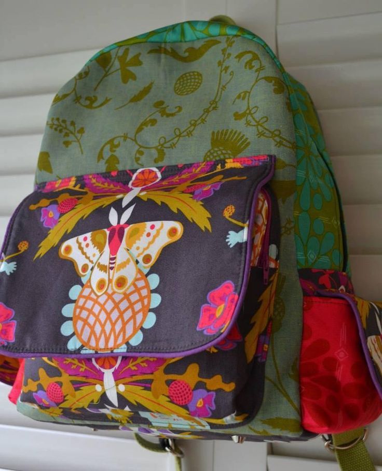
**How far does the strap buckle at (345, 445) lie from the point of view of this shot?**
28.5 inches

